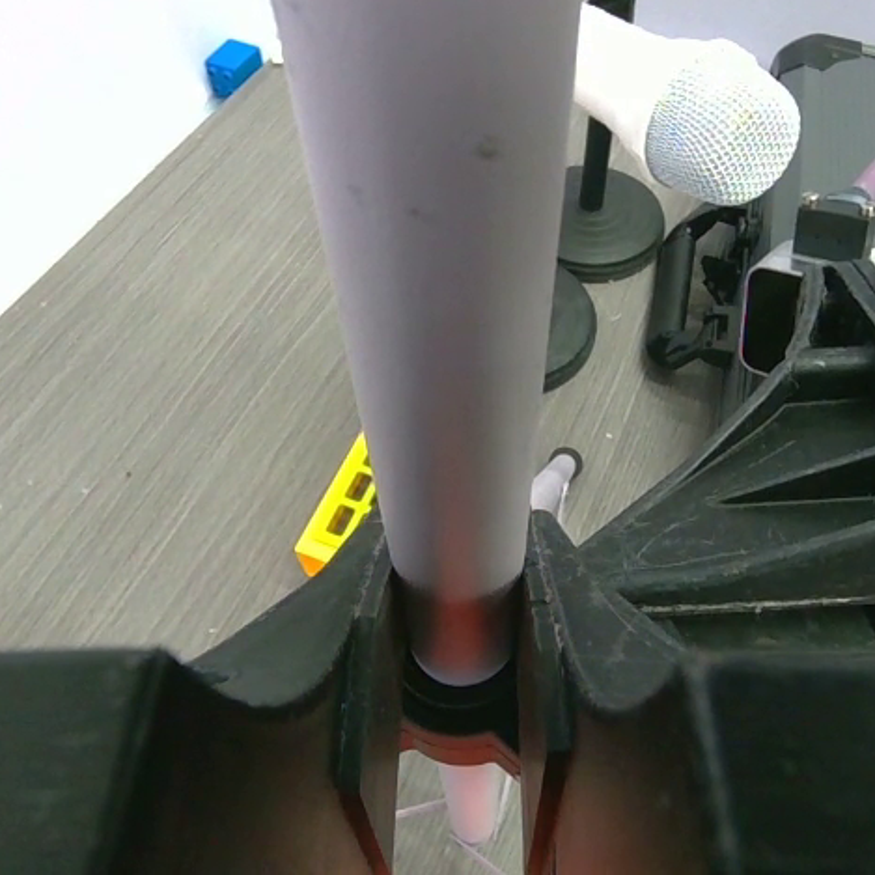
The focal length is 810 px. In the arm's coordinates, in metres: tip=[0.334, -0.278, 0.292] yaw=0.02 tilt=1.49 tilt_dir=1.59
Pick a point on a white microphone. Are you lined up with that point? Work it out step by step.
White microphone: pixel (683, 96)
Spot straight below the gripper: (489, 811)
Gap right in the picture ≈ 0.070 m
Gap up in the picture ≈ 0.160 m
Picture right, in the arm's axes = (cos(yaw), sin(yaw)) = (cos(0.02), sin(0.02)) = (1.000, 0.020)
Picture up, in the arm's axes = (-sin(yaw), cos(yaw)) = (-0.020, 1.000)
Move = gap right × picture right + gap up × picture up = 0.070 × (1.000, 0.020) + 0.160 × (-0.020, 1.000) = (0.067, 0.161) m
Goal = tip + move = (0.334, -0.278) + (0.067, 0.161) = (0.401, -0.117) m
Length of the move = √(0.067² + 0.161²) = 0.174 m
Lined up (within 0.02 m)? 0.174 ≥ 0.02, so no
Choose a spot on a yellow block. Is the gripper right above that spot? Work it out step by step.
Yellow block: pixel (347, 497)
Spot straight below the gripper: (489, 811)
Gap right in the picture ≈ -0.072 m
Gap up in the picture ≈ 0.149 m
Picture right, in the arm's axes = (cos(yaw), sin(yaw)) = (cos(0.02), sin(0.02)) = (1.000, 0.020)
Picture up, in the arm's axes = (-sin(yaw), cos(yaw)) = (-0.020, 1.000)
Move = gap right × picture right + gap up × picture up = -0.072 × (1.000, 0.020) + 0.149 × (-0.020, 1.000) = (-0.075, 0.148) m
Goal = tip + move = (0.334, -0.278) + (-0.075, 0.148) = (0.259, -0.130) m
Length of the move = √((-0.075)² + 0.148²) = 0.166 m
Lined up (within 0.02 m)? 0.166 ≥ 0.02, so no
